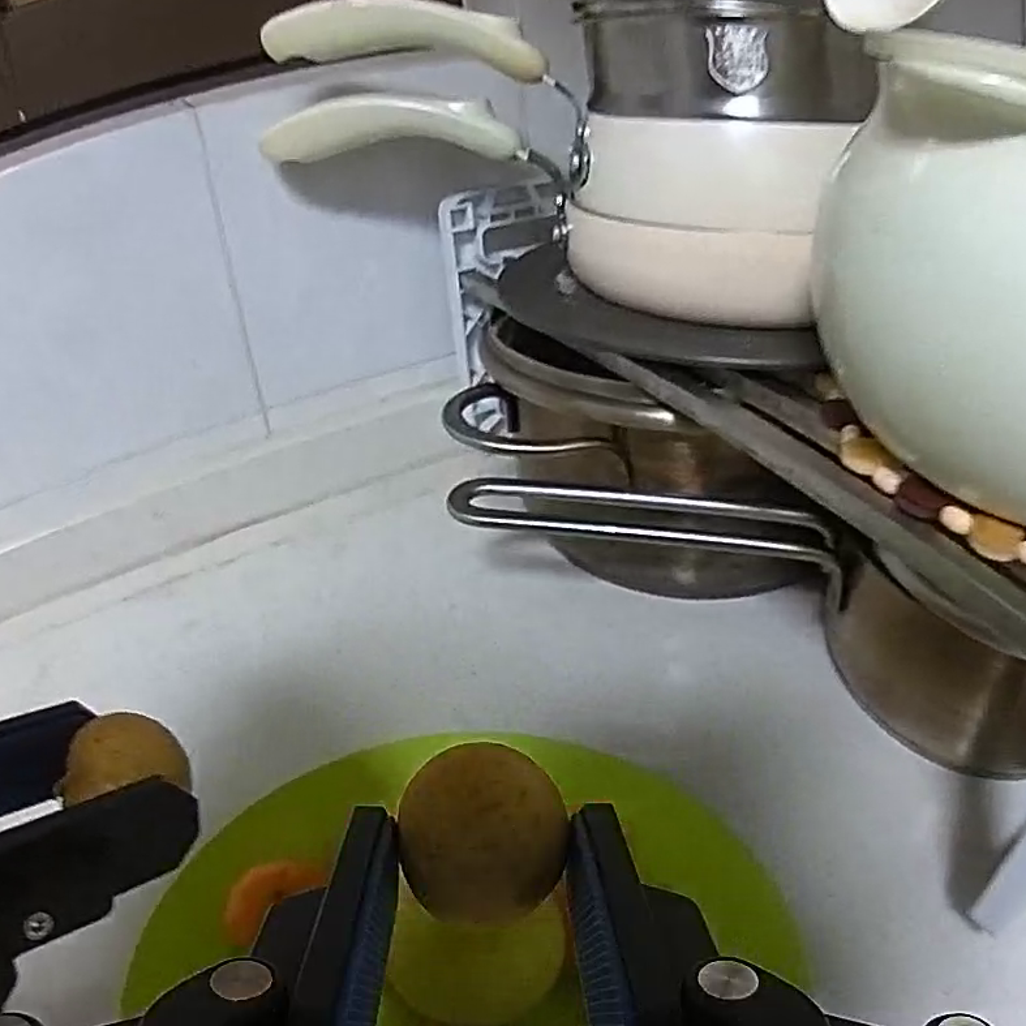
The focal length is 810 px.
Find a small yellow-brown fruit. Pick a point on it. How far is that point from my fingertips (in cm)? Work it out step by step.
Where the fingertips would meet: at (488, 831), depth ~ 12.9 cm
Small yellow-brown fruit: at (480, 818), depth ~ 11.0 cm
Forward = object depth - fingertip depth = 11.0 - 12.9 = -1.9 cm
Right of the fingertips ~ -0.1 cm
Down from the fingertips ~ -0.7 cm
Distance = sqrt(forward**2 + right**2 + down**2) = sqrt((-1.9)**2 + (-0.1)**2 + (-0.7)**2) = 2.0 cm
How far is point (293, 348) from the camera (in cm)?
44.1
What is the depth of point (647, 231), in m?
0.293
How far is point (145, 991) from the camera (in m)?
0.231
